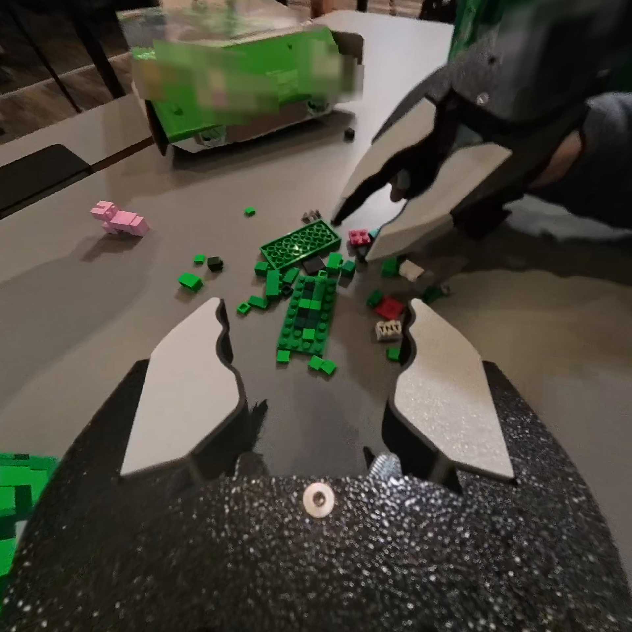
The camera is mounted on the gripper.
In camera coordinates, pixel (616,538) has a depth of 0.12 m.
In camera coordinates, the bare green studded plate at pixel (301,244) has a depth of 0.23 m.
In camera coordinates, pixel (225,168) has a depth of 0.31 m.
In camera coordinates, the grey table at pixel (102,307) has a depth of 0.21 m.
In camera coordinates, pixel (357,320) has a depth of 0.19 m.
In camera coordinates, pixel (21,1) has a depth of 2.24 m.
